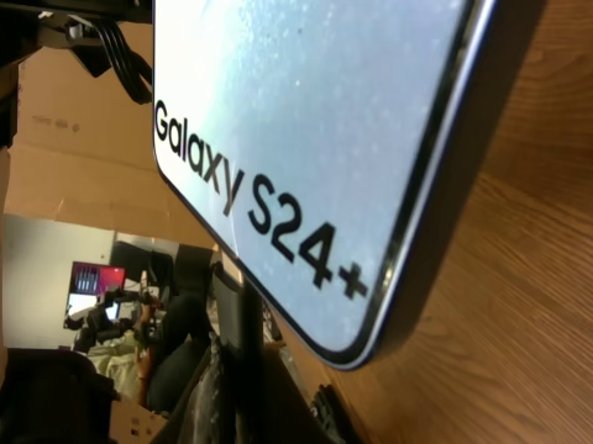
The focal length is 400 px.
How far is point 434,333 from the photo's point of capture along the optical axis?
45.7 centimetres

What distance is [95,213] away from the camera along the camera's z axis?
2.563 ft

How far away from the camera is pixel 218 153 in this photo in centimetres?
7.1

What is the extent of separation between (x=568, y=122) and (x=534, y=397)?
9.29 inches

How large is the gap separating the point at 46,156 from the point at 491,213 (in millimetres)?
728

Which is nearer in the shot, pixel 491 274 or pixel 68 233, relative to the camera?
pixel 491 274

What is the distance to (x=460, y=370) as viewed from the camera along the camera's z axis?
420 mm

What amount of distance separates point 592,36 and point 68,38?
1.345ft

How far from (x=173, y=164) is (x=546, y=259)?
370 millimetres

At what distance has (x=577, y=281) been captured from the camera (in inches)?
13.42

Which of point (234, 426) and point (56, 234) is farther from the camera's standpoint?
point (56, 234)

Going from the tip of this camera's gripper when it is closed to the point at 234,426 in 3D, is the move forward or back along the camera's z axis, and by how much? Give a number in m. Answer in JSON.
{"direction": "back", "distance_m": 0.033}

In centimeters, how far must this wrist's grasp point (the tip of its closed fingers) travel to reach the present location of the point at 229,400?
2.6

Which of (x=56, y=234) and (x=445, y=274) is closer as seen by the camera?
(x=445, y=274)

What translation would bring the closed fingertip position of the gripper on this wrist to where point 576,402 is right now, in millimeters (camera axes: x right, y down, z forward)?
(221, 103, 233)

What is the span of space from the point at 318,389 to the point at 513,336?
13.42 inches

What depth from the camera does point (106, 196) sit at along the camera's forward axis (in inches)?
30.64

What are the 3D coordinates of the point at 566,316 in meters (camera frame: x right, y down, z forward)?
(0.215, 0.076, 0.344)

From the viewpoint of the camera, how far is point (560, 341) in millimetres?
345

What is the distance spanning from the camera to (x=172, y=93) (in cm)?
8.3

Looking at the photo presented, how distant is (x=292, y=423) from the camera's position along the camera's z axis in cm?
6.1

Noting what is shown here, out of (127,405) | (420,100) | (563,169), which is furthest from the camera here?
(563,169)

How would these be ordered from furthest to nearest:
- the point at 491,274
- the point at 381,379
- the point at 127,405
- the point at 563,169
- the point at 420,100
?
1. the point at 381,379
2. the point at 491,274
3. the point at 563,169
4. the point at 127,405
5. the point at 420,100

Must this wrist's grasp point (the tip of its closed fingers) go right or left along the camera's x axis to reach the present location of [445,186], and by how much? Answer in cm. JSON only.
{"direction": "right", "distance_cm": 2.6}

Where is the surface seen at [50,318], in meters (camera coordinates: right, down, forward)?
(-2.134, 0.842, 3.263)

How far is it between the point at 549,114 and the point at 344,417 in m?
0.438

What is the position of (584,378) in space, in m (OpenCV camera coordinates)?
(0.216, 0.118, 0.325)
